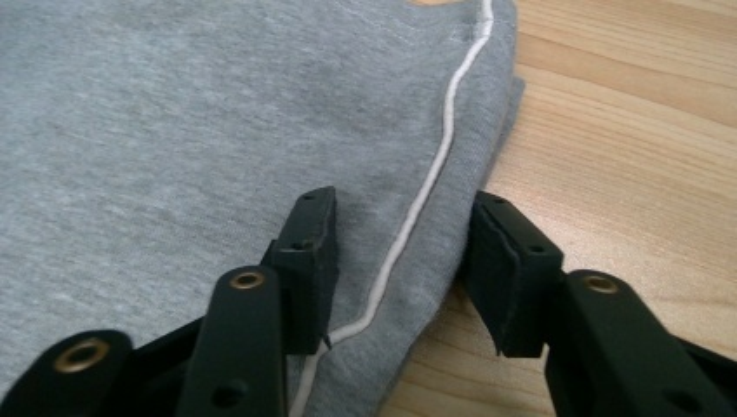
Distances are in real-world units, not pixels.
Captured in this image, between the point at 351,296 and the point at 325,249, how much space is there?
0.056 ft

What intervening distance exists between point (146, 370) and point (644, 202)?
13.5 cm

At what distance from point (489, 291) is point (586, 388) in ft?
0.08

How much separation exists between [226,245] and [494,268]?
63 millimetres

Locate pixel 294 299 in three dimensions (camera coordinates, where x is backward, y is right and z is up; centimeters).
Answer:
(-7.2, -1.4, -1.7)

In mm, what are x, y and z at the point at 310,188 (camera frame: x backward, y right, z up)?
(-99, -15, 5)

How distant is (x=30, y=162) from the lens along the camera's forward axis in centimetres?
10.5

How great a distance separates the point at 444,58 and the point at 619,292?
76 millimetres

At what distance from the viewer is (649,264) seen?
0.355 feet

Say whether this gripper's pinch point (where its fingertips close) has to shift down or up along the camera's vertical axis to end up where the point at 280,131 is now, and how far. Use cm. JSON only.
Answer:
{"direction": "up", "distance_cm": 2.8}

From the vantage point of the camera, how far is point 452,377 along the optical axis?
10.0 cm

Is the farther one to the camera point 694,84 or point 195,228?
point 694,84

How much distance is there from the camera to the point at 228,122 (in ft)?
0.36

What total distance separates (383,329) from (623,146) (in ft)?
0.32

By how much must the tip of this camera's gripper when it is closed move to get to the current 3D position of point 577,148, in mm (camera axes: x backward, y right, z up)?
(-9, 59, 26)

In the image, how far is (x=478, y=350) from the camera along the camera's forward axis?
4.03 inches

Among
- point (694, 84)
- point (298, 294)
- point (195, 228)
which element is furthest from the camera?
point (694, 84)

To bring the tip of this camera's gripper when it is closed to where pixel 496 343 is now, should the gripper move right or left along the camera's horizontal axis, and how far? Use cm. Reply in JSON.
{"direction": "right", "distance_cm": 1.8}

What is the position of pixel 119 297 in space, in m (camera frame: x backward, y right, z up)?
(-0.092, -0.061, -0.022)

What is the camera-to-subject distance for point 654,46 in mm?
134

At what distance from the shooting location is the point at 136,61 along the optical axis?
0.14 meters

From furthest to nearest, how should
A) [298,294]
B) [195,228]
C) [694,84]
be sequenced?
[694,84], [195,228], [298,294]

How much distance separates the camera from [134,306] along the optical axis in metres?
0.09

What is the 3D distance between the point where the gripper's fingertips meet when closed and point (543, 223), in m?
0.04

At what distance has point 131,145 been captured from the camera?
0.11 m

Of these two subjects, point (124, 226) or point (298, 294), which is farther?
point (124, 226)
